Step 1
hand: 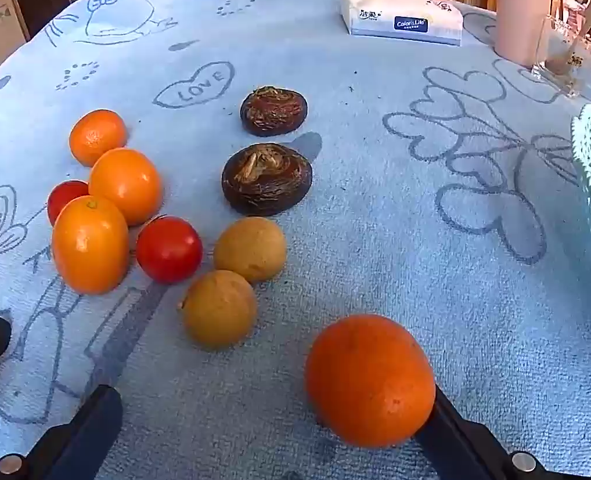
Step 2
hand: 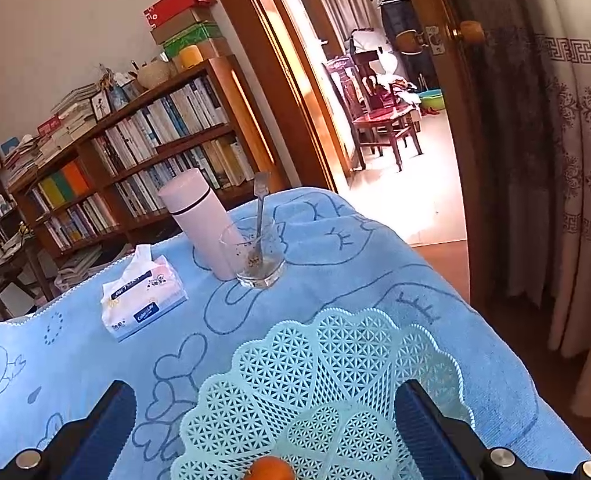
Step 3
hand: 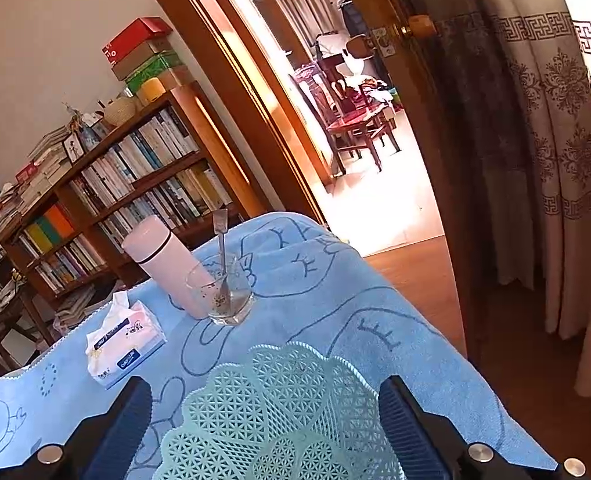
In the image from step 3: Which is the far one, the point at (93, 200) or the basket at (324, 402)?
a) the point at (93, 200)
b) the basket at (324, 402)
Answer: a)
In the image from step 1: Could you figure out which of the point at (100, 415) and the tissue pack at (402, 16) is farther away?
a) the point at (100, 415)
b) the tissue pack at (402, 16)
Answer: b)
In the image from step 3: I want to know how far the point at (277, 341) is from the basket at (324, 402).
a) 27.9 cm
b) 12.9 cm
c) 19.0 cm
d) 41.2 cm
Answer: b)
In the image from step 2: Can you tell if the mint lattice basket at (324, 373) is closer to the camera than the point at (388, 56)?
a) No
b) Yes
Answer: b)
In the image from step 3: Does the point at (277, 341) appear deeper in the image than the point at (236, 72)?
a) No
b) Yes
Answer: a)
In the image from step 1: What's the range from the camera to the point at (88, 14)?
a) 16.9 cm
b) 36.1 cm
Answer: b)
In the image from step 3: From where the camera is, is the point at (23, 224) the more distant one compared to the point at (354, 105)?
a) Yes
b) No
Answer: b)
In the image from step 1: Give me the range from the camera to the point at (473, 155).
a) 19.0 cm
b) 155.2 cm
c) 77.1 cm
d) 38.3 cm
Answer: a)
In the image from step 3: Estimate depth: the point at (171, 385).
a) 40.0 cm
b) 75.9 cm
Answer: a)
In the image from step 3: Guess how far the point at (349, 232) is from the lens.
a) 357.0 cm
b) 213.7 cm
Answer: b)
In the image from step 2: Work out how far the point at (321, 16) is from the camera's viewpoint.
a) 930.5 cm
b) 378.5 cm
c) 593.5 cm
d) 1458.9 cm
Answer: b)
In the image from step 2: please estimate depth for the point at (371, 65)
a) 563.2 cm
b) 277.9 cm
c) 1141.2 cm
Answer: b)
